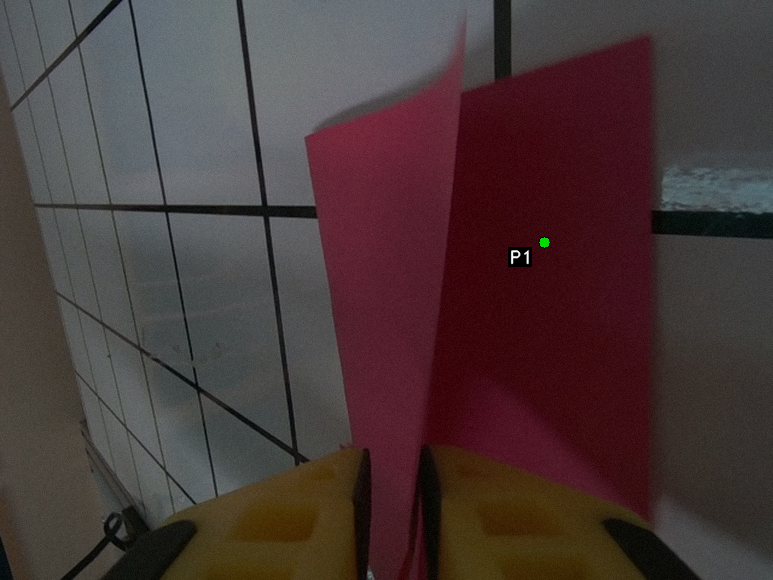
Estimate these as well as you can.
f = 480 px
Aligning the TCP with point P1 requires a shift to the right.
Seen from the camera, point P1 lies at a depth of 3.7 in.
